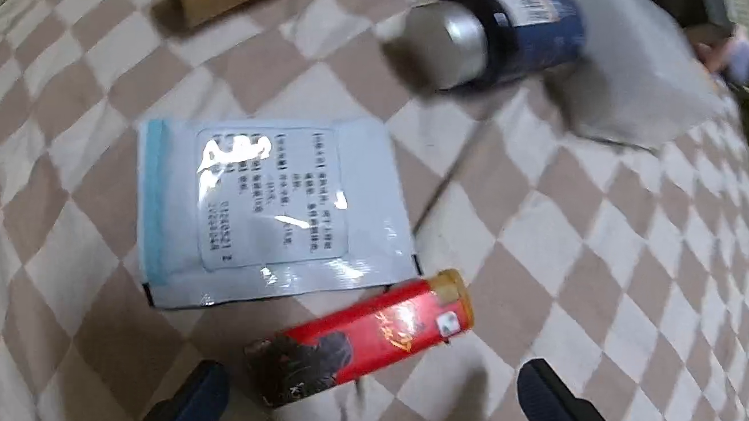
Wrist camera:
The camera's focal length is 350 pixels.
How broad is the red lighter?
[1] 2 centimeters [2] 4 centimeters [3] 6 centimeters [4] 1 centimeter
1
Where along the depth axis is the red lighter, counting from the camera?
[1] 22 centimeters [2] 11 centimeters [3] 5 centimeters
2
